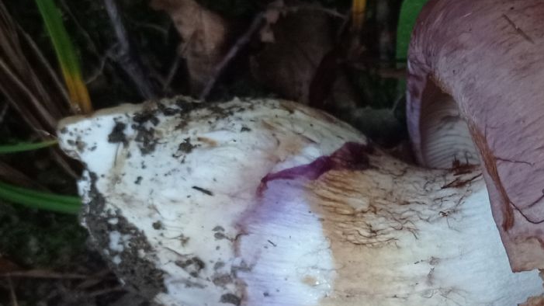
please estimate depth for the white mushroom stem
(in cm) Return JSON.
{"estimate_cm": 17.3}
